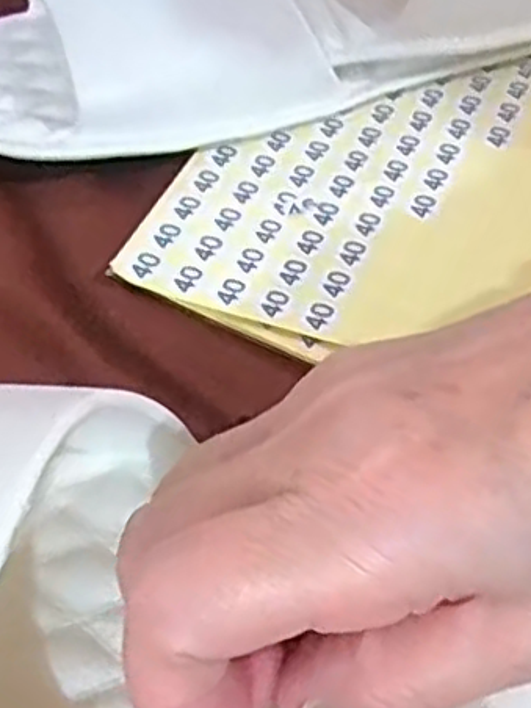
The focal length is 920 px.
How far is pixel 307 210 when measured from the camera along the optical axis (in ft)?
0.965

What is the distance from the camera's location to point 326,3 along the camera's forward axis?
32.3 cm

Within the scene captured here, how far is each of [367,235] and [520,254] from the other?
48 millimetres

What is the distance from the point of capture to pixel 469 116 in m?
0.319

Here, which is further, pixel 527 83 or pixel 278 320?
pixel 527 83

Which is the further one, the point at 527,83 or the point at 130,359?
the point at 527,83

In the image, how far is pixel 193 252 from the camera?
0.933 feet

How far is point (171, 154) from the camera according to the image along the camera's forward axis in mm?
309

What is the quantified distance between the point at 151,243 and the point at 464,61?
0.133 m

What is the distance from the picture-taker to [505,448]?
14.3 centimetres

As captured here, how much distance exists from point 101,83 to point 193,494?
178 mm

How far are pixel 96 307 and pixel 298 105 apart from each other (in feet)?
0.339

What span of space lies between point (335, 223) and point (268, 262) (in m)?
0.026

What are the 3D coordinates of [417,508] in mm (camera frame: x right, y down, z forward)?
(23, 24, 138)

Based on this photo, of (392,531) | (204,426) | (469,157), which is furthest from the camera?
(469,157)

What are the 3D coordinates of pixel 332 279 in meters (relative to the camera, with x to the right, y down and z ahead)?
(0.020, -0.022, 0.274)

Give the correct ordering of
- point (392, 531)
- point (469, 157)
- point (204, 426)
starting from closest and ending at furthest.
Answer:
1. point (392, 531)
2. point (204, 426)
3. point (469, 157)

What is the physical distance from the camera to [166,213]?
0.295 metres

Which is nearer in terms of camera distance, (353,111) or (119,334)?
(119,334)

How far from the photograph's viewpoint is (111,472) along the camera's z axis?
0.227 m

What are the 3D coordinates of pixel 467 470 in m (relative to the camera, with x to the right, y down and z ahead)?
(0.032, 0.018, 0.141)

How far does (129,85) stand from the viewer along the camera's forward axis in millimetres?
302

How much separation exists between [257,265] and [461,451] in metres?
0.147
